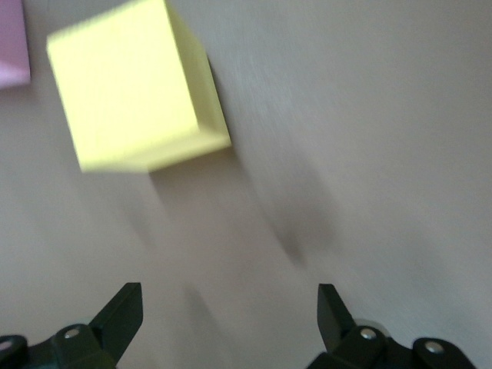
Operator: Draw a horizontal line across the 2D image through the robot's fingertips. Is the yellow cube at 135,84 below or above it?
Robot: above
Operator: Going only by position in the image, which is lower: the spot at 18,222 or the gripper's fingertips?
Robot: the gripper's fingertips
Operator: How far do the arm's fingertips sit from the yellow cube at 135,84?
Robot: about 120 millimeters
